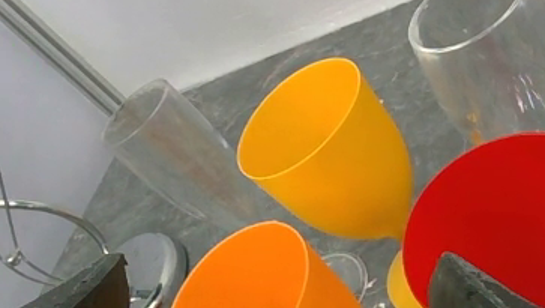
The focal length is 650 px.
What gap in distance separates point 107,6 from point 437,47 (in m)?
0.667

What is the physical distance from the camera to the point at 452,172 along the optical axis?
0.256 meters

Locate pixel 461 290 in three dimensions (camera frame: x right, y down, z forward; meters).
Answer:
(0.036, 0.026, 0.121)

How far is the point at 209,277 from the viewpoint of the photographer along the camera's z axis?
0.321m

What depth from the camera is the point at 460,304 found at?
12.0 centimetres

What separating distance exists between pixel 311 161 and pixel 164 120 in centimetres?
9.3

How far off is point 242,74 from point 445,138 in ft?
1.220

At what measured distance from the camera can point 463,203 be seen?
25.9 cm

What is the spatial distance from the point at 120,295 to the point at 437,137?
426mm

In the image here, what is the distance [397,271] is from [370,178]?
14.4cm

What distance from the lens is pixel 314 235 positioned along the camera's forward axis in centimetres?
54.5

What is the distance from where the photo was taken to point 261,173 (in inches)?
14.41

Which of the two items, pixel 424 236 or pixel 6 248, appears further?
pixel 6 248

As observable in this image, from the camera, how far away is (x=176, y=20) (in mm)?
871

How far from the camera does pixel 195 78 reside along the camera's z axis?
932mm

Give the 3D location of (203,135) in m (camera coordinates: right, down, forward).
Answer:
(-0.041, -0.010, 0.387)

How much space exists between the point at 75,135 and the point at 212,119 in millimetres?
285

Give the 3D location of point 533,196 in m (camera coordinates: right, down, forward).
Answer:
(0.104, 0.017, 0.254)

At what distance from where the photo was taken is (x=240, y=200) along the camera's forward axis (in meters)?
0.422
